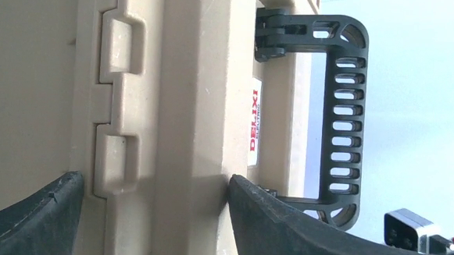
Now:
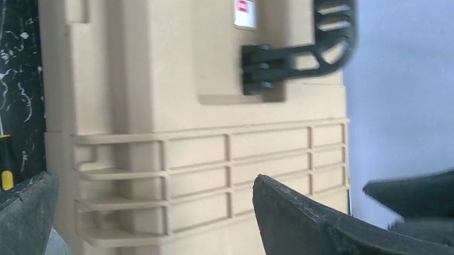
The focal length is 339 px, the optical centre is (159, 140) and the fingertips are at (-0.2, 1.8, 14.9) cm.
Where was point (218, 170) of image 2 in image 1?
out of view
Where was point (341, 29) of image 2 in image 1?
[349, 194]
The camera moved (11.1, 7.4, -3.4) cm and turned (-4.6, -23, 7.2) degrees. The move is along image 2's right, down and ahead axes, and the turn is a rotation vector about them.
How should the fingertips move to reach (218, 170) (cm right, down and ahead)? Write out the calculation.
In image 1: out of view, so can't triangulate
Depth by eye ≈ 20.1 cm
Right of the camera = (x − centre x) × depth ÷ focal length = (218 − 159) × 20.1 ÷ 339 = 3.5 cm
Down from the camera = (y − centre y) × depth ÷ focal length = (170 − 140) × 20.1 ÷ 339 = 1.8 cm
From the fingertips = (right, down, depth) − fingertips = (3.5, 1.8, 20.1) − (-0.2, 1.8, 14.9) = (3.7, 0.0, 5.2) cm
If I closed now, would that point be between the fingertips? no
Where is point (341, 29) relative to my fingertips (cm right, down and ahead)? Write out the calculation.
In image 1: (349, 194)
Lens distortion: small
Corrected for the turn = (349, 194) rotated by (4.6, 23, -7.2) degrees = (600, 138)
Disparity in x = 600 − 341 = 259 px
Pixels from centre = 600 − 159 = 441 px
Depth = (focal length × move right − pixels from centre × move ahead) ÷ disparity = (339 × 11.1 − 441 × (-3.4)) ÷ 259 = (3762.9 − (-1499.4)) ÷ 259 = 5262.3 ÷ 259 = 20.3 cm
Right of the camera ≈ 11.0 cm
Down from the camera ≈ -6.8 cm
From the fingertips = (right, down, depth) − fingertips = (11.0, -6.8, 20.3) − (-0.2, 1.8, 14.9) = (11.2, -8.6, 5.4) cm
If I closed now, would that point be between the fingertips? no
